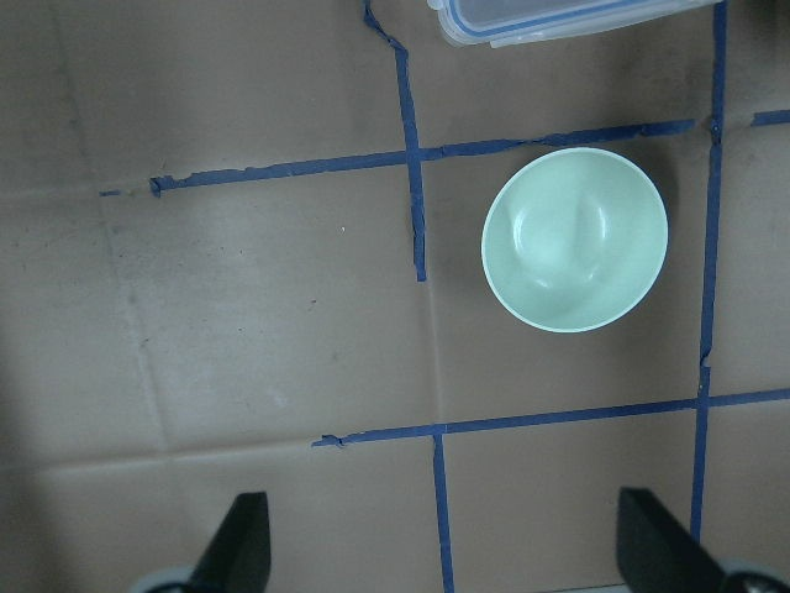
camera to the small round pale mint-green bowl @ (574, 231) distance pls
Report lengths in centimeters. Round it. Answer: Roughly 46 cm from the viewpoint.
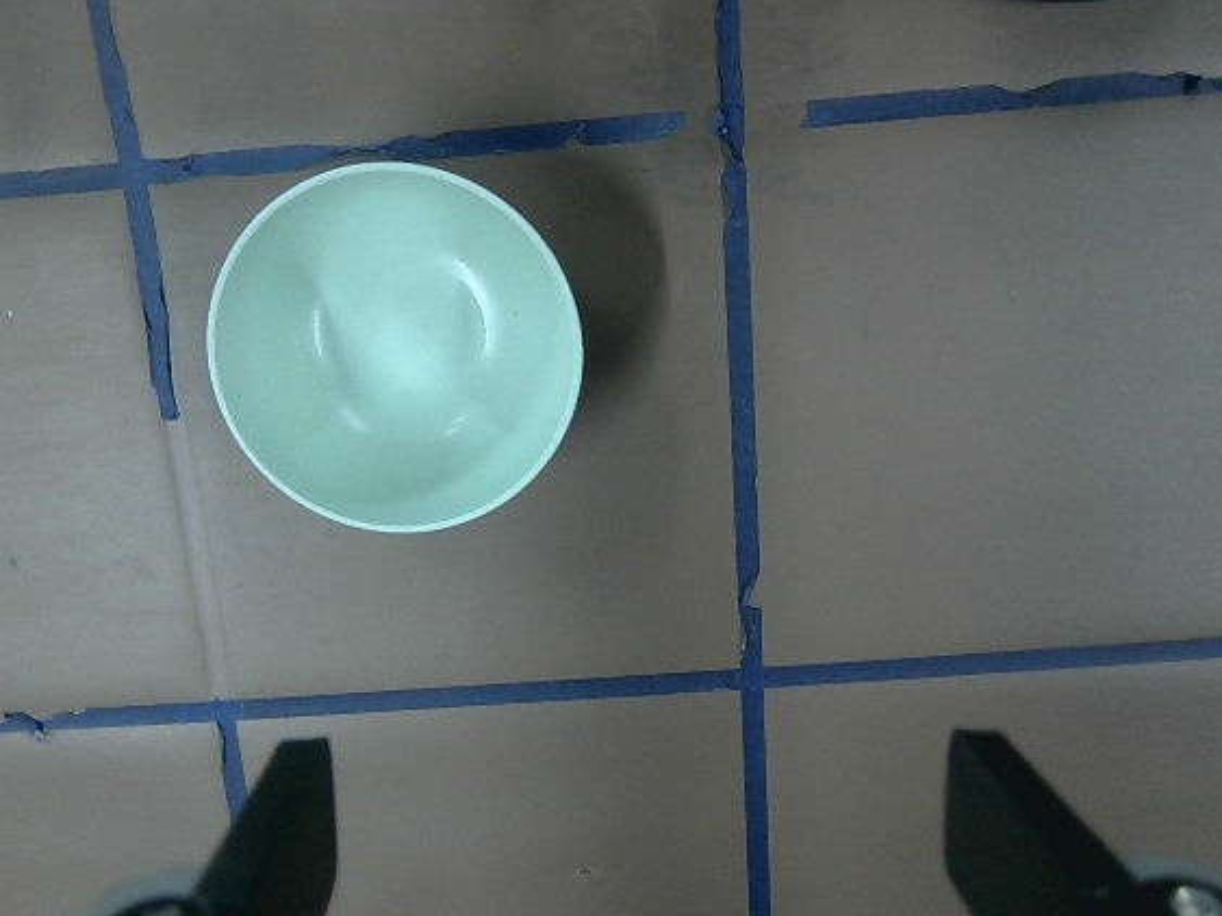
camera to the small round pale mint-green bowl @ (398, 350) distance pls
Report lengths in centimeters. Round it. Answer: Roughly 41 cm from the viewpoint.
